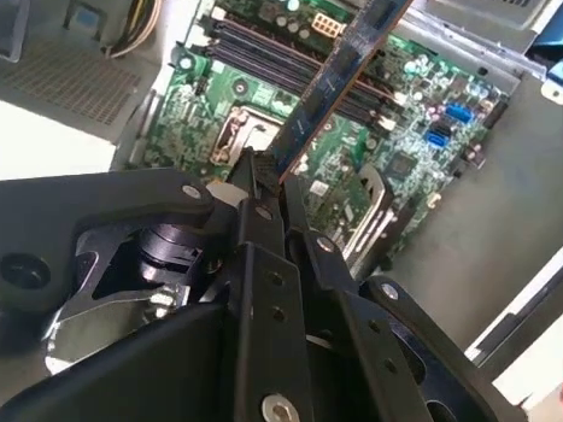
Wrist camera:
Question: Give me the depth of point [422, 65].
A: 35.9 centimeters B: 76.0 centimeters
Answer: A

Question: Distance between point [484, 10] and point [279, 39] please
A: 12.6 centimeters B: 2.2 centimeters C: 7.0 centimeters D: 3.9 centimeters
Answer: A

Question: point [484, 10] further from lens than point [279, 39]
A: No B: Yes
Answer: A

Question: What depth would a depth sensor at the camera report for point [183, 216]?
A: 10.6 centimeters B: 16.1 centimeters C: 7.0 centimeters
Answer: A

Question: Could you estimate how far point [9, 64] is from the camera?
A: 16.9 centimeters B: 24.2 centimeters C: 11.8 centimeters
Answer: B

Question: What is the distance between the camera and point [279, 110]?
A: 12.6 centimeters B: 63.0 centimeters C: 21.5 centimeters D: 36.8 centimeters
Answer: D

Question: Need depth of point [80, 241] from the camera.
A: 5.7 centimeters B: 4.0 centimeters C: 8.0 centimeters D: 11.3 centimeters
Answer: C

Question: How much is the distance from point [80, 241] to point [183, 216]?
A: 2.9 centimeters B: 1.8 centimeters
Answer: A

